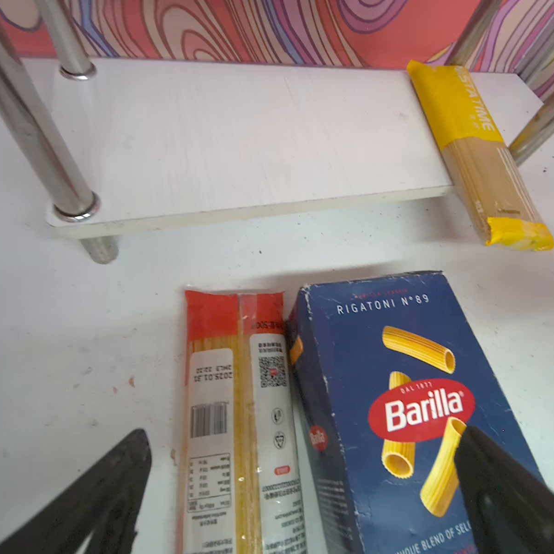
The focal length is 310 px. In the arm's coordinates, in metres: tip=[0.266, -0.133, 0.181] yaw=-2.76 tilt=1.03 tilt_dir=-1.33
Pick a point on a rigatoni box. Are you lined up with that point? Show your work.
Rigatoni box: at (395, 379)
Going straight down, the gripper lands at: (250, 465)
Error right in the image ≈ 0.097 m
Error up in the image ≈ 0.047 m
Image right, in the arm's axes = (cos(yaw), sin(yaw)) = (cos(-2.76), sin(-2.76)) = (-0.928, -0.372)
Image up, in the arm's axes = (-sin(yaw), cos(yaw)) = (0.372, -0.928)
Move = error right * image right + error up * image up = 0.097 * (-0.928, -0.372) + 0.047 * (0.372, -0.928) = (-0.073, -0.080) m
Target = tip + move = (0.266, -0.133) + (-0.073, -0.080) = (0.193, -0.213) m
Distance to move = sqrt((-0.073)^2 + (-0.080)^2) = 0.108 m
Lined up (within 0.02 m)? 0.108 >= 0.02, so no
